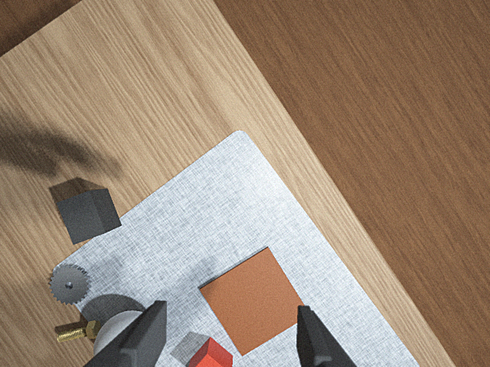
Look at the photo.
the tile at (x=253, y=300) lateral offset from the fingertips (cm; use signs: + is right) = +1.2
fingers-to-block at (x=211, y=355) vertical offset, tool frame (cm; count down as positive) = +14.1
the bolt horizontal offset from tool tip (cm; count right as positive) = -19.2
